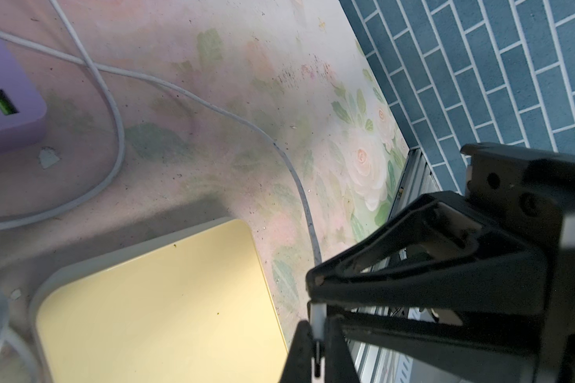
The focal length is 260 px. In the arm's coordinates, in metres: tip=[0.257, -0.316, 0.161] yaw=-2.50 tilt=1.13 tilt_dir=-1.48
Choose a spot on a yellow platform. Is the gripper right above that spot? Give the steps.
Yellow platform: pixel (154, 317)
Where the gripper would land: (185, 312)
Offset right in the picture ≈ -0.017 m
Offset up in the picture ≈ -0.002 m
Picture right, in the arm's axes = (cos(yaw), sin(yaw)) = (cos(-2.50), sin(-2.50)) = (-0.801, -0.598)
Picture up, in the arm's axes = (-sin(yaw), cos(yaw)) = (0.598, -0.801)
Move = offset right × picture right + offset up × picture up = -0.017 × (-0.801, -0.598) + (-0.002) × (0.598, -0.801) = (0.012, 0.012) m
Goal = tip + move = (0.257, -0.316) + (0.012, 0.012) = (0.269, -0.304) m
Length of the move = √(0.012² + 0.012²) = 0.017 m
Lined up (within 0.02 m)? 0.017 < 0.02, so yes
